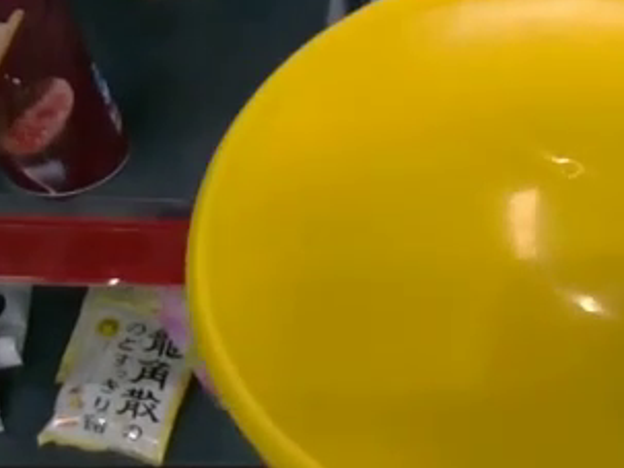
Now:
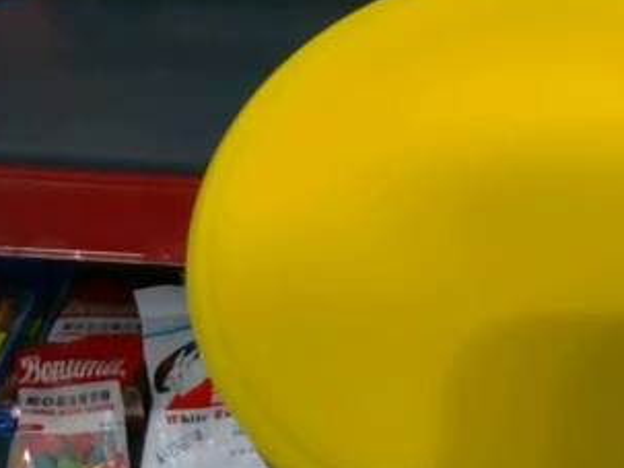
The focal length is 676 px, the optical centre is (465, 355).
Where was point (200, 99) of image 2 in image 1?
out of view
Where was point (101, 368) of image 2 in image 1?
out of view
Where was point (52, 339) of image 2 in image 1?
out of view
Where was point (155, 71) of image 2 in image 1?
out of view
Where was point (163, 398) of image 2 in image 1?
out of view
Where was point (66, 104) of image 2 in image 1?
out of view
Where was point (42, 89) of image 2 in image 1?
out of view
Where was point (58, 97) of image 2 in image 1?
out of view
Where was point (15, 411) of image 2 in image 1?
out of view
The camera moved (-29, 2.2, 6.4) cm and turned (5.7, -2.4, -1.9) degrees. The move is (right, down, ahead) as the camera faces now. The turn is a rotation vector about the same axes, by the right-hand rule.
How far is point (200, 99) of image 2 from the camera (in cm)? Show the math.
In image 1: out of view, so can't triangulate
Estimated depth ≈ 32.6 cm
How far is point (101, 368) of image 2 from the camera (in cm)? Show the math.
In image 1: out of view, so can't triangulate
Estimated depth ≈ 66.8 cm
